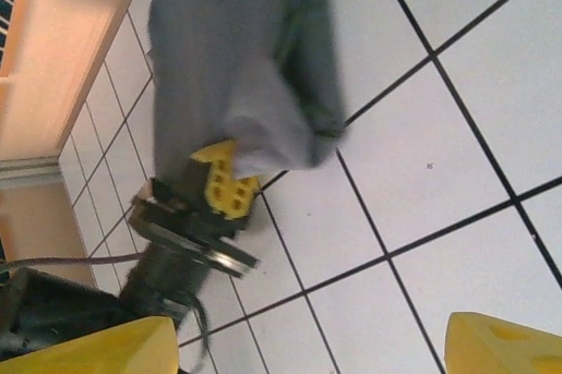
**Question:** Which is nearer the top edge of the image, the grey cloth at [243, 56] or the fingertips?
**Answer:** the grey cloth at [243, 56]

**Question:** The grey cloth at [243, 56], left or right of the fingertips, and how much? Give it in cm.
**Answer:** left: 4.6 centimetres

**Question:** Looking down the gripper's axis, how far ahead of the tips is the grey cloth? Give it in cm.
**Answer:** 26.7 centimetres

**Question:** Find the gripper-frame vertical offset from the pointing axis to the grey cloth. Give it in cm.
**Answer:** up: 0.9 centimetres

